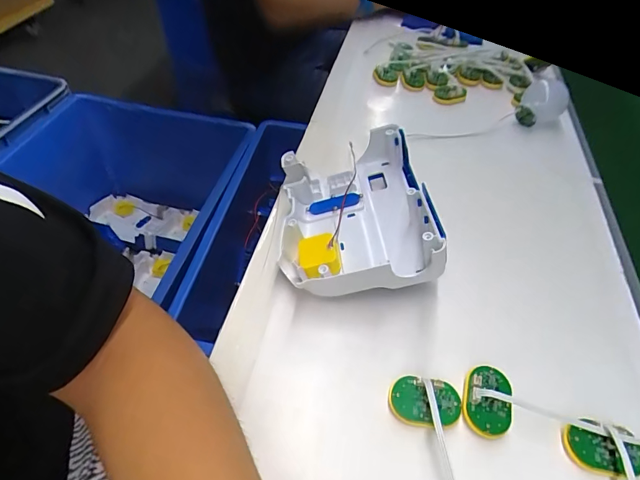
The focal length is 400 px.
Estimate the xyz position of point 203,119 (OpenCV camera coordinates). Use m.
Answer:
(-0.248, -0.256, 0.856)

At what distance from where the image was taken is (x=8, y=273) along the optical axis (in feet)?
0.72

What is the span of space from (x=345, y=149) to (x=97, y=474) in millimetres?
467

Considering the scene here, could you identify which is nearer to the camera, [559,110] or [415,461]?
[415,461]

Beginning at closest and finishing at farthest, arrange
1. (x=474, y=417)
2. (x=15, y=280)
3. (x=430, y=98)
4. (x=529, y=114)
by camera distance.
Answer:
(x=15, y=280), (x=474, y=417), (x=529, y=114), (x=430, y=98)

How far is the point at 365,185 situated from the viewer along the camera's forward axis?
47.1 centimetres

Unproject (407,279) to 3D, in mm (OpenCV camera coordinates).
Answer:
(78, 35, 360)

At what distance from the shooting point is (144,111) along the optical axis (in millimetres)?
884

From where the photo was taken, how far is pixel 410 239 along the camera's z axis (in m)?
0.42

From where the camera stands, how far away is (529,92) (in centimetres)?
58.2

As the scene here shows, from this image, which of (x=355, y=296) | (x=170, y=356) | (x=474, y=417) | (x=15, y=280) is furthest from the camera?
(x=355, y=296)

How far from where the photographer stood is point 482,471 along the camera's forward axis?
0.943ft

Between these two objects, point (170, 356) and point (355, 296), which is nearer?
point (170, 356)

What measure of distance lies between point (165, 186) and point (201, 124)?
221 mm

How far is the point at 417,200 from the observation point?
1.250 feet

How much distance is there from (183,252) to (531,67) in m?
0.77

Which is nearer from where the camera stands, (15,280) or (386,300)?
(15,280)

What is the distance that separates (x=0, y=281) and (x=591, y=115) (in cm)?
65.9

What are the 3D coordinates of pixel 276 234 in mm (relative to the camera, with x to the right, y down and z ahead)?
(-43, -6, 401)

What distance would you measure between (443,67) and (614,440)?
580 millimetres

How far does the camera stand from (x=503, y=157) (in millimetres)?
602

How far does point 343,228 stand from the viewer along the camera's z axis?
0.44m

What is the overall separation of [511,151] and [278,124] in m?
0.48
